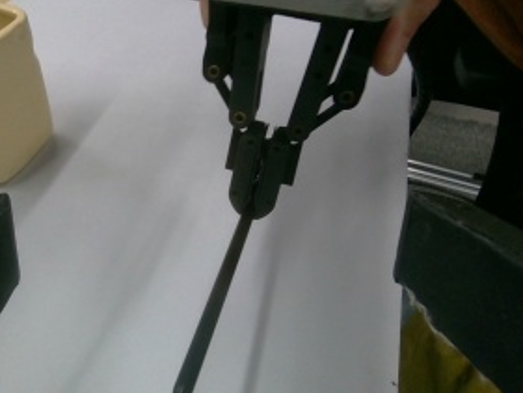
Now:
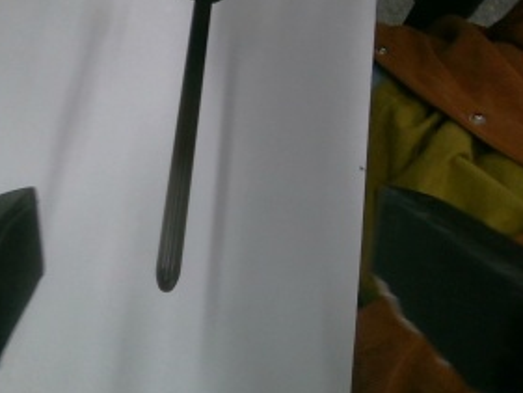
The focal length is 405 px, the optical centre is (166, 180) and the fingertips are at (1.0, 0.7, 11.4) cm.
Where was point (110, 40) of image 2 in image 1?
[181, 235]
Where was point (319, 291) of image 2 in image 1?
out of view
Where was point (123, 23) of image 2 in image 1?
[193, 223]
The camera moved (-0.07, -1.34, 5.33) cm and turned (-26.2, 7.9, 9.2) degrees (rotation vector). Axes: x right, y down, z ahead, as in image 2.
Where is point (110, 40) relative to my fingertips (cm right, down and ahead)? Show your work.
Same point in image 1: (181, 235)
Lens distortion: small
Without the rotation = (181, 235) rotated by (26.2, -7.9, -9.2) degrees = (117, 47)
Parallax in x = 117 - 110 = 7 px, too small to triangulate
Depth ≈ 22.0 cm
Right of the camera = (x - centre x) · depth / focal length = (110 - 166) · 22.0 / 405 = -3.0 cm
Down from the camera = (y - centre y) · depth / focal length = (40 - 180) · 22.0 / 405 = -7.6 cm
Offset = (right, down, depth) - fingertips = (-3.0, -7.6, 22.0) - (1.0, 0.7, 11.4) = (-4.0, -8.3, 10.6) cm
Between the fingers? no
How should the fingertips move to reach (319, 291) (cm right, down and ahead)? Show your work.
Same point in image 1: out of view, so can't triangulate
Depth ≈ 18.8 cm
Right of the camera = (x - centre x) · depth / focal length = (319 - 166) · 18.8 / 405 = 7.1 cm
Down from the camera = (y - centre y) · depth / focal length = (291 - 180) · 18.8 / 405 = 5.2 cm
Offset = (right, down, depth) - fingertips = (7.1, 5.2, 18.8) - (1.0, 0.7, 11.4) = (6.1, 4.5, 7.4) cm
Between the fingers? no
